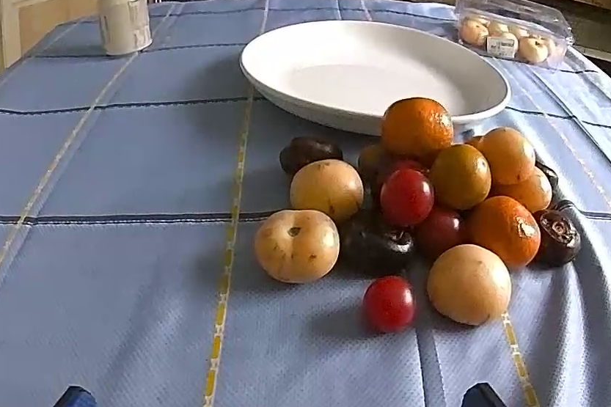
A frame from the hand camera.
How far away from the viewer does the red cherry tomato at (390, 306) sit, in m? 0.214 meters.
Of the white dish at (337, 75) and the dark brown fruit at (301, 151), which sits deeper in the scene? The white dish.
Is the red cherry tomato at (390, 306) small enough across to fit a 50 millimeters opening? Yes.
